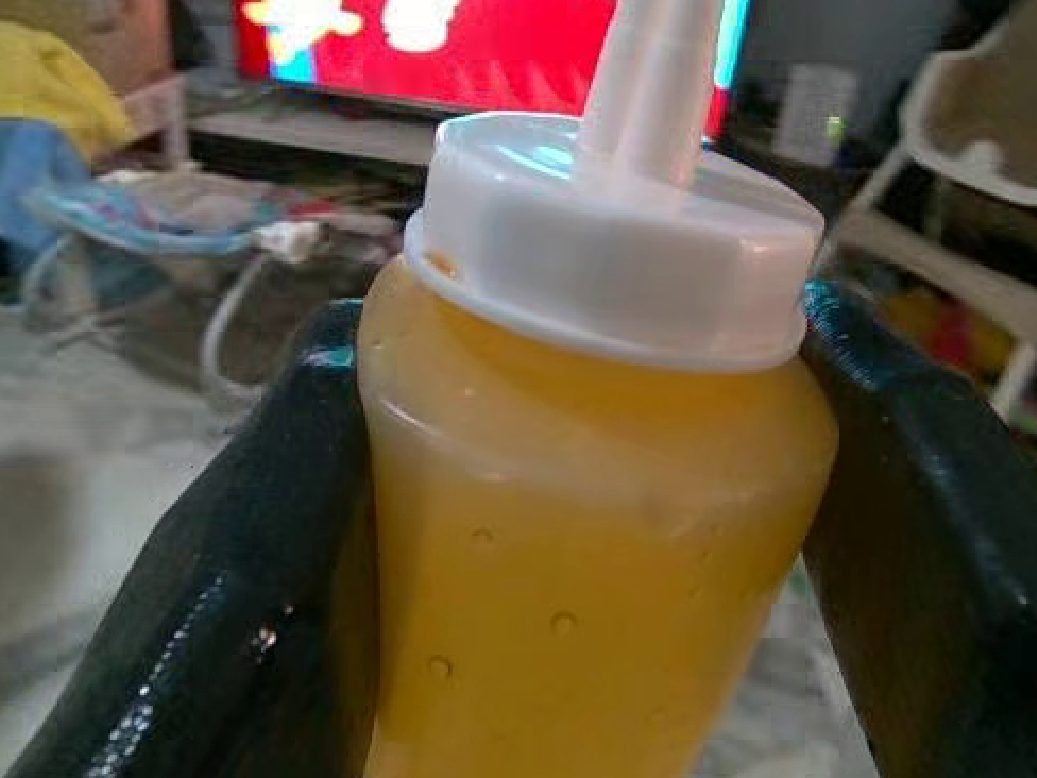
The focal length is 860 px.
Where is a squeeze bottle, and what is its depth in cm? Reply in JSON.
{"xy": [602, 426], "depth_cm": 6.4}
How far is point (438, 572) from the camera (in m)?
0.068
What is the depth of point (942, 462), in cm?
6.5
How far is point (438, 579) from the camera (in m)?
0.069
